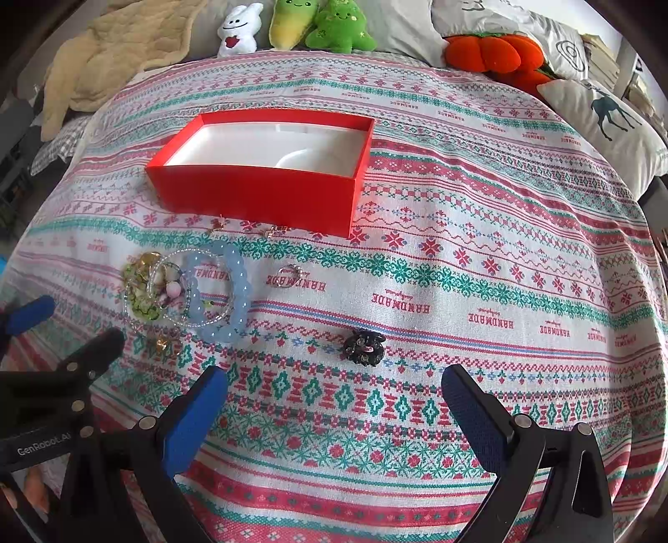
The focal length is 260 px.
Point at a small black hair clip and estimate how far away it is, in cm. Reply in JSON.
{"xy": [363, 347], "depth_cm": 14.6}
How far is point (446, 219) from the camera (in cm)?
19.2
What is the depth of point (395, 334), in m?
0.16
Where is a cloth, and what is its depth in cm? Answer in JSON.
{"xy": [499, 251], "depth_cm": 18.5}
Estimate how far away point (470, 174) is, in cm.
22.2
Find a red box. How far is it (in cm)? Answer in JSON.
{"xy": [314, 199], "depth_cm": 16.0}
